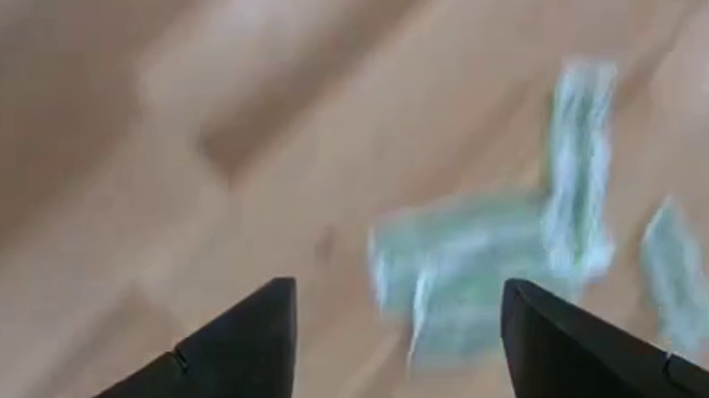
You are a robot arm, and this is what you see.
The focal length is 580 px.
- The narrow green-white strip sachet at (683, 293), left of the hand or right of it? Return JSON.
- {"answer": "right"}
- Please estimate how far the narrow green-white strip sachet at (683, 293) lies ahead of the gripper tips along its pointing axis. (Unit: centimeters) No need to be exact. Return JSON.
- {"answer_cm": 18}
